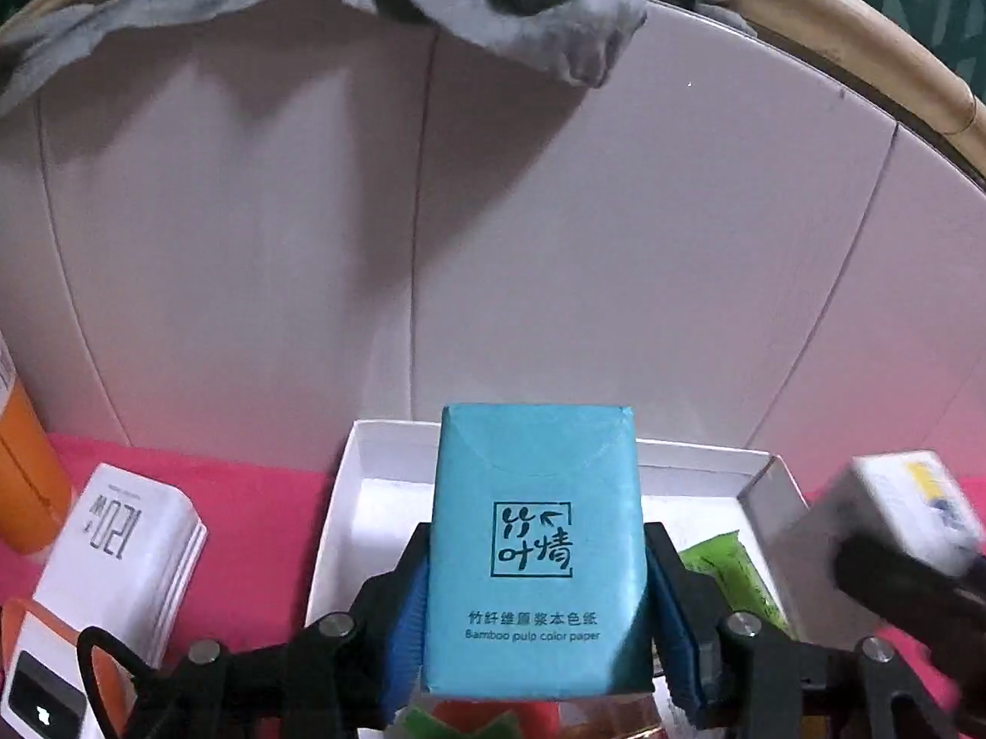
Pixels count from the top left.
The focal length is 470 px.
Suppose a light puff of air blows the green packet near (720, 557) slightly toward the camera's right. Do the green packet near (720, 557) and the turquoise tissue pack end up further apart or closer together? further apart
A point further along the ray from the turquoise tissue pack past the green packet near (720, 557) lies on which side of the green packet near (720, 557), left or right? right
Suppose a sound pulse were emitted from the camera. Which would it hit later, the turquoise tissue pack or the green packet near (720, 557)? the green packet
If the camera's view of one object were obstructed by the other after lining them up, which would be doing the obstructing, the turquoise tissue pack or the green packet near (720, 557)? the turquoise tissue pack
